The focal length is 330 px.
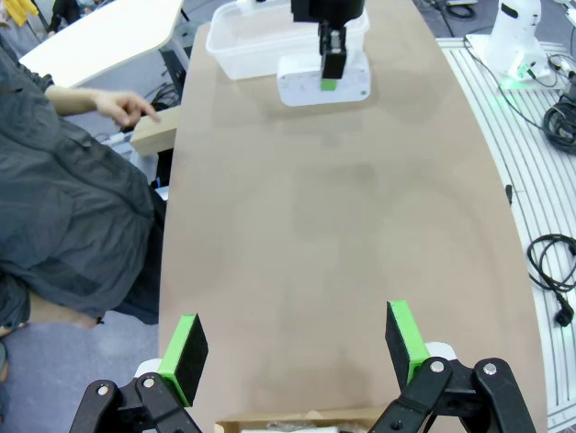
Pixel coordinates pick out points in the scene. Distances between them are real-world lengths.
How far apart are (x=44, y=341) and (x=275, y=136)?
1.95 meters

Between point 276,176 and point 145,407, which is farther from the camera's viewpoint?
point 276,176

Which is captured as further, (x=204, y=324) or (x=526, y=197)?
(x=526, y=197)

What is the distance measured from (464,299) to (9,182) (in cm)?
70.8

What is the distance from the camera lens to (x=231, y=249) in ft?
1.75

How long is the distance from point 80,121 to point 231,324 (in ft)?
8.40

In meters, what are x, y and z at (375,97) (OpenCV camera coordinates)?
(0.168, -0.230, 0.605)

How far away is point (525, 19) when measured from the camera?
55.6cm

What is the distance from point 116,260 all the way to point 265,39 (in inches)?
23.67

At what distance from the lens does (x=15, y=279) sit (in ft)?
1.42

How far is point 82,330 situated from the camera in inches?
60.18

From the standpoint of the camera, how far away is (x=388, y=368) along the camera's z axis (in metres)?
0.42

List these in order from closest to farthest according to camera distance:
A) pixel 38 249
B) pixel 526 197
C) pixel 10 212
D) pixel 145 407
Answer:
1. pixel 145 407
2. pixel 10 212
3. pixel 38 249
4. pixel 526 197

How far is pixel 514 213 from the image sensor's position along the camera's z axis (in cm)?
59.6

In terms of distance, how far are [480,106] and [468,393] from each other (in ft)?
2.75

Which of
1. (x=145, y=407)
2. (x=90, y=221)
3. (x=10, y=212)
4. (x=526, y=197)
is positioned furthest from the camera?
(x=526, y=197)

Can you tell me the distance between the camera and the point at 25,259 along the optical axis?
1.374 ft

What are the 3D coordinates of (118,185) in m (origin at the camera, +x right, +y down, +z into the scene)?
(-0.349, -0.066, 0.628)

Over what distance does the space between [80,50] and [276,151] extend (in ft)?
3.34

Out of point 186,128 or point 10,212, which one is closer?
point 10,212

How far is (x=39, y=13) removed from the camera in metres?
2.80

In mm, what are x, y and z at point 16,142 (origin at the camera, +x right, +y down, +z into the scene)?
(-441, -122, 404)

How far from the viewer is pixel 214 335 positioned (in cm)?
48.0
